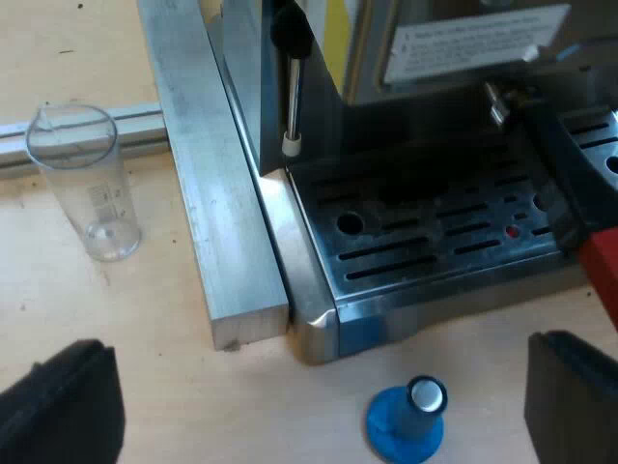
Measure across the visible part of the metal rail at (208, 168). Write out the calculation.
True size: about 5.1 cm
Endpoints: (178, 176), (246, 160)
Size in the image = sqrt((246 - 178)^2 + (176 - 160)^2) = 70 px
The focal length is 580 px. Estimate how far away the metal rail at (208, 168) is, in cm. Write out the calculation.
Depth = focal length * true size / size in the image = 580 * 5.1 / 70 = 42.3 cm
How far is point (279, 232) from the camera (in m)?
0.403
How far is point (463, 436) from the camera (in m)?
0.395
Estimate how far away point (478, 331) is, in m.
0.436
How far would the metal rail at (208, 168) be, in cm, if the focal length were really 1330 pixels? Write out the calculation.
Depth = focal length * true size / size in the image = 1330 * 5.1 / 70 = 96.9 cm
